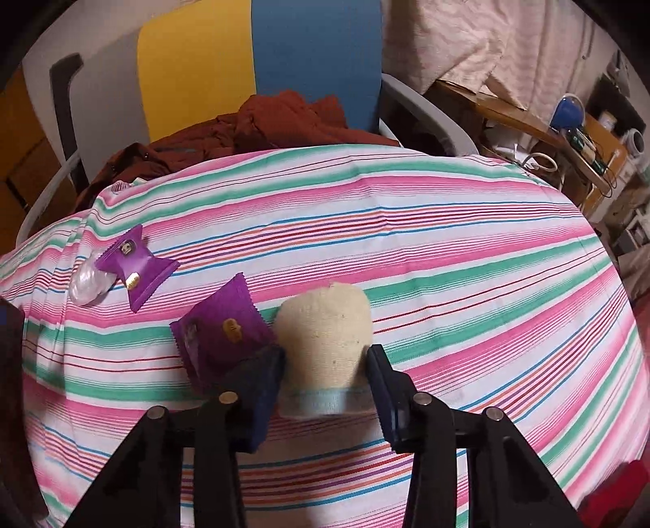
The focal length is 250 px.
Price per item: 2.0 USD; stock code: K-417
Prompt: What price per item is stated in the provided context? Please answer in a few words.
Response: 2.0 USD per item

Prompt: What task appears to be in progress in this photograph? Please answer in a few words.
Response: Picking up tabletop items

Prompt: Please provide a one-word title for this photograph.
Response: Tabletop

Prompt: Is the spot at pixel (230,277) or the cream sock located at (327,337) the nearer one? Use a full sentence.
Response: The spot at pixel (230,277) and the cream sock located at (327,337) differ in depth, and the closer of them is the cream sock located at (327,337).

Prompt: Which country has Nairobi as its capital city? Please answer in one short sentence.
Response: Nairobi is the capital city of Kenya.

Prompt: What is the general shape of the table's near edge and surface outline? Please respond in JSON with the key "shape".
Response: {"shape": "round"}

